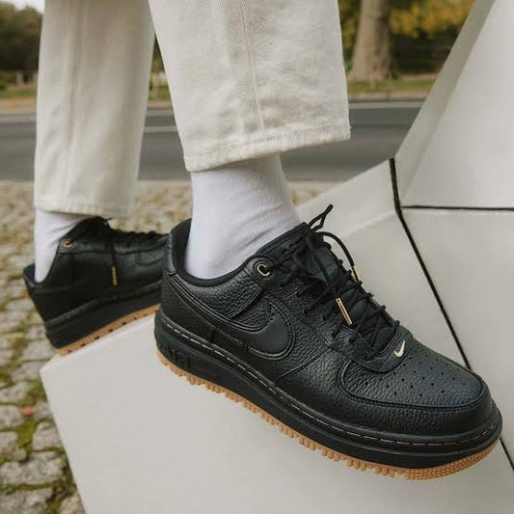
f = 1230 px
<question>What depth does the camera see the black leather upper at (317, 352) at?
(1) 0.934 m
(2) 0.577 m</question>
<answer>1</answer>
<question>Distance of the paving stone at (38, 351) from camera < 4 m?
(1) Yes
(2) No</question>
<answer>1</answer>
